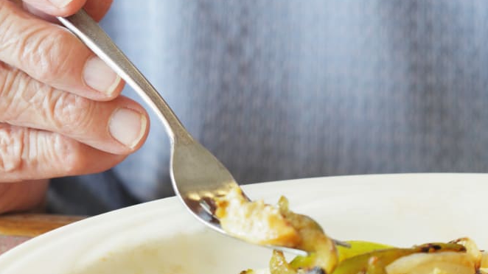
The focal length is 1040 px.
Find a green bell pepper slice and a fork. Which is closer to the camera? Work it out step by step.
Green bell pepper slice: pixel (378, 262), depth ~ 31.8 cm
Fork: pixel (184, 149), depth ~ 35.3 cm
Compare the depths: 31.8 < 35.3
Closer to the camera: green bell pepper slice
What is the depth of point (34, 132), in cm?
39.6
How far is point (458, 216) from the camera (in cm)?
37.5
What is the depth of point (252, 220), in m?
0.326
